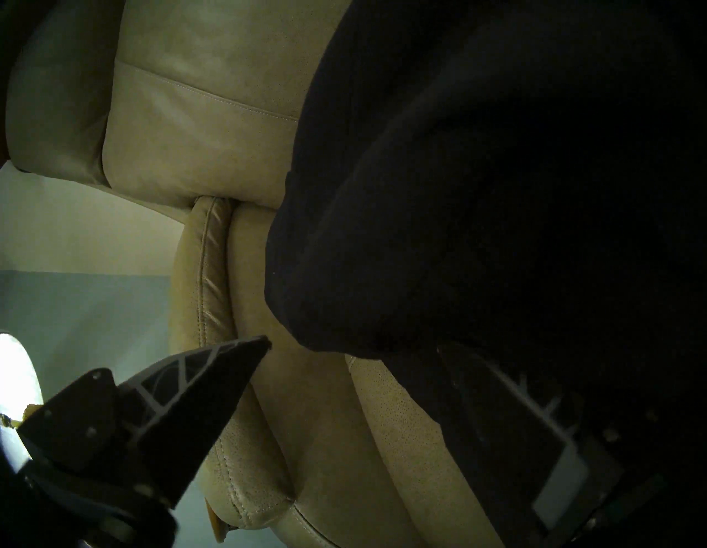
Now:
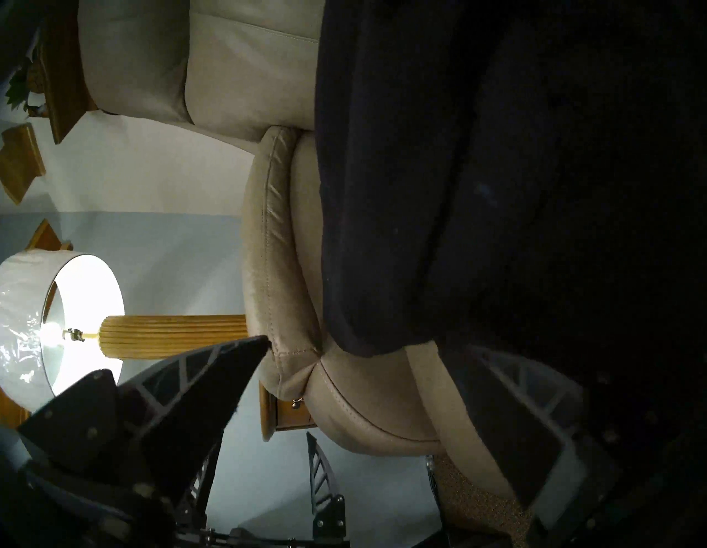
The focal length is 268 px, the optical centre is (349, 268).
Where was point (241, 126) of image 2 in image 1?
[167, 194]
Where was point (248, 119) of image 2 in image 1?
[174, 187]
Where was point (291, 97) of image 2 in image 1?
[227, 168]
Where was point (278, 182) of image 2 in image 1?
[214, 271]
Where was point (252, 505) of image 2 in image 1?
out of view
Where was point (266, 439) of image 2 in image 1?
[220, 541]
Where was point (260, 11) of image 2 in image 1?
[195, 68]
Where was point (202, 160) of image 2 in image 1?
[119, 215]
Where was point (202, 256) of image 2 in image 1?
[117, 324]
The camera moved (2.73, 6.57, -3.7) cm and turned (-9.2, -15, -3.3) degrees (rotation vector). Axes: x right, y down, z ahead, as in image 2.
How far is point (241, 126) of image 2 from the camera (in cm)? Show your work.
Same point in image 1: (167, 194)
Lens distortion: too large to triangulate
Depth by eye ~ 49.1 cm
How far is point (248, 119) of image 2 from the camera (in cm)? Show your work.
Same point in image 1: (174, 187)
Lens distortion: too large to triangulate
Depth by eye ~ 46.2 cm
